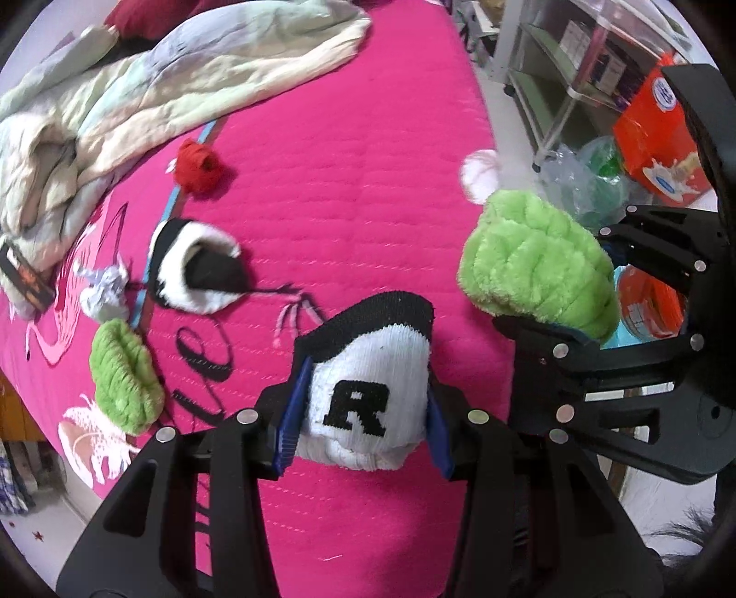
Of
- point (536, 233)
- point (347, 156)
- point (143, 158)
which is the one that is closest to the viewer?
point (536, 233)

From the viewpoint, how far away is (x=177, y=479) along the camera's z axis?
0.161 feet

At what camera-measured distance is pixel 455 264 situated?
0.668 feet

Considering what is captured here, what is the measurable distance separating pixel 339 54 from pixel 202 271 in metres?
0.304

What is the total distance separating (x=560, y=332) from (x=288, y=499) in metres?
0.203

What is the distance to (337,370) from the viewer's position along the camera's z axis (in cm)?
9.5

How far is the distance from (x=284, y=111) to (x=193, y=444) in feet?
1.032

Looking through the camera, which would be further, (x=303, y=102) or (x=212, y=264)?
(x=303, y=102)

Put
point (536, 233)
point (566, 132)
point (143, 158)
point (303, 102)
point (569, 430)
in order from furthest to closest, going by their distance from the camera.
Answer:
point (566, 132), point (143, 158), point (303, 102), point (536, 233), point (569, 430)

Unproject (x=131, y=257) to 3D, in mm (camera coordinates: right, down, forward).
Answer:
(-256, -40, 239)

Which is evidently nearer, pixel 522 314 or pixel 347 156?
pixel 522 314

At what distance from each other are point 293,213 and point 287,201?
1.5cm

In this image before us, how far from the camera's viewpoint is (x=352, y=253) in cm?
20.6

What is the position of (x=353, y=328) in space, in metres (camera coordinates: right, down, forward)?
(-0.003, 0.013, 0.106)

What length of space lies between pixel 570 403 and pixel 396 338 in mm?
72

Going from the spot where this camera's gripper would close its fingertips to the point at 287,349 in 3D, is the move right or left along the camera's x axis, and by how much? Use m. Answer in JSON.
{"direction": "left", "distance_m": 0.050}

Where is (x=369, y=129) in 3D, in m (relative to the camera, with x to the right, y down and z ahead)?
(0.008, -0.156, 0.238)

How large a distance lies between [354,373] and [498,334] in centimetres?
14.7

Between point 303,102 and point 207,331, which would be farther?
point 303,102

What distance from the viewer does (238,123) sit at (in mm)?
266

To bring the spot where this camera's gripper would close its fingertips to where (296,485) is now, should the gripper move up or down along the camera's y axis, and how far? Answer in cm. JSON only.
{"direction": "down", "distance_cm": 10.2}

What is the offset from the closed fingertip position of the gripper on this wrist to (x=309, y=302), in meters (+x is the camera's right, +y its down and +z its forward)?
(-0.036, -0.028, 0.067)

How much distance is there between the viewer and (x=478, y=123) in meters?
0.252

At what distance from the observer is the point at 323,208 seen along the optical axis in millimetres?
218

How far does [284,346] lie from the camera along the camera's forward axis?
0.191 meters

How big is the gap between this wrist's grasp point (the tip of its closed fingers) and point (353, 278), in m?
0.084

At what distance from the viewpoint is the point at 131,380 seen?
0.534 feet
